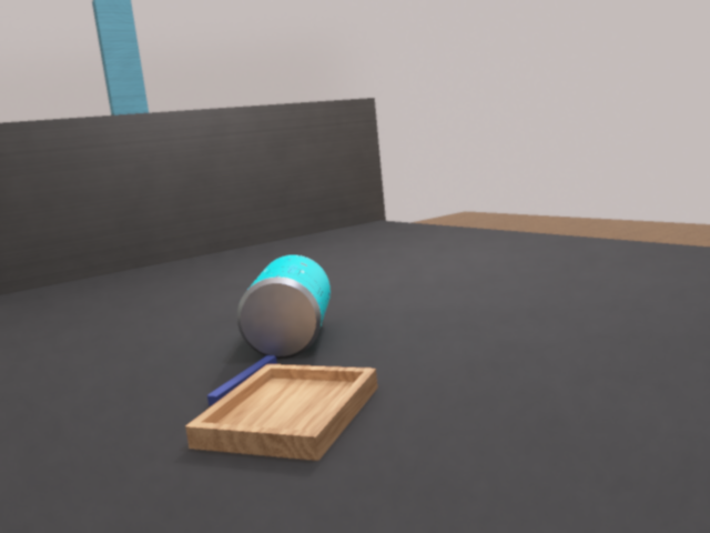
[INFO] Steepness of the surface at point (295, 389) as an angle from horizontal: 0 degrees
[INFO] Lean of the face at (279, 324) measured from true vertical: 0 degrees
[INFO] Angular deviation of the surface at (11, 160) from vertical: 0 degrees
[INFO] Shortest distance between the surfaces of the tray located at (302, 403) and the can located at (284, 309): 5.1 centimeters
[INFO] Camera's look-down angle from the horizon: 11 degrees
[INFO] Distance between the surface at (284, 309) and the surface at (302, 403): 12.3 centimeters
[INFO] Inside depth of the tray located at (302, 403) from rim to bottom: 0.9 centimeters
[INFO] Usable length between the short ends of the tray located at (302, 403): 9.7 centimeters
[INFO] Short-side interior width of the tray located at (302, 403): 7.8 centimeters
